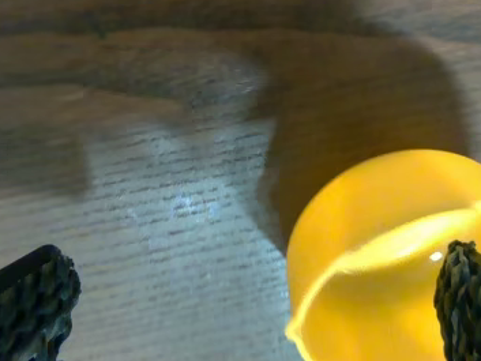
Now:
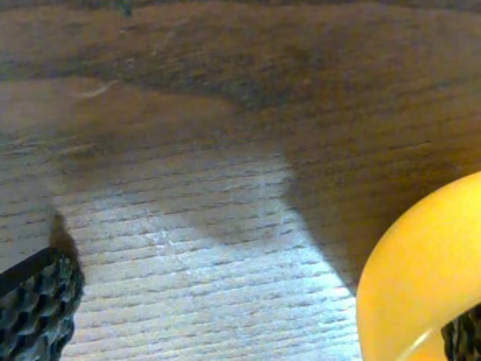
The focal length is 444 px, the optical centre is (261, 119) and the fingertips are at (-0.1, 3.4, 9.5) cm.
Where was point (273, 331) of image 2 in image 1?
[219, 292]
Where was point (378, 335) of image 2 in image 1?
[301, 274]
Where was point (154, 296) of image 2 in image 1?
[121, 264]
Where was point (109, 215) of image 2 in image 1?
[85, 195]
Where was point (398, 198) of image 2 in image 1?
[312, 174]
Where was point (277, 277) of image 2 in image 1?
[221, 243]
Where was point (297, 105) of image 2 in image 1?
[230, 103]
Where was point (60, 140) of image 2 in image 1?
[47, 135]
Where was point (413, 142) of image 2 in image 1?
[319, 130]
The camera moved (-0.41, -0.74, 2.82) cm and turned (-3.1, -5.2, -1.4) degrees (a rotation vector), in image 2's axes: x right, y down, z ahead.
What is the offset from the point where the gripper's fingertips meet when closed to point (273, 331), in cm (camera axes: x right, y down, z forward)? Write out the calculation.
In image 1: (219, 292)
Lens distortion: small
Corrected for the turn = (219, 292) rotated by (3.1, 5.2, 1.4) degrees = (256, 264)
Disparity in y = 264 - 331 = -67 px
Pixels from centre = 264 - 119 = 145 px
Depth = (focal length * move down - pixels from centre * move ahead) / disparity = (444 * (-0.74) - 145 * 2.82) / (-67) = (-328.56 - 408.9) / (-67) = -737.46 / (-67) = 11.0 cm
Right of the camera = (x - centre x) * depth / focal length = (273 - 261) * 11.0 / 444 = 0.3 cm
Down from the camera = (y - centre y) * depth / focal length = (331 - 119) * 11.0 / 444 = 5.3 cm
From the fingertips = (right, down, depth) - fingertips = (0.3, 5.3, 11.0) - (-0.1, 3.4, 9.5) = (0.4, 1.9, 1.5) cm
If I closed now, would that point be between the fingertips? no
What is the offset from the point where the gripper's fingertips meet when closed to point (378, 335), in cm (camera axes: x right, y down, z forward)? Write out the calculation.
In image 1: (301, 274)
Lens distortion: small
Corrected for the turn = (301, 274) rotated by (3.1, 5.2, 1.4) degrees = (338, 251)
Disparity in y = 251 - 335 = -84 px
Pixels from centre = 251 - 119 = 132 px
Depth = (focal length * move down - pixels from centre * move ahead) / disparity = (444 * (-0.74) - 132 * 2.82) / (-84) = (-328.56 - 372.24) / (-84) = -700.8 / (-84) = 8.3 cm
Right of the camera = (x - centre x) * depth / focal length = (378 - 261) * 8.3 / 444 = 2.2 cm
Down from the camera = (y - centre y) * depth / focal length = (335 - 119) * 8.3 / 444 = 4.0 cm
From the fingertips = (right, down, depth) - fingertips = (2.2, 4.0, 8.3) - (-0.1, 3.4, 9.5) = (2.3, 0.6, -1.2) cm
If I closed now, would that point be between the fingertips? maybe
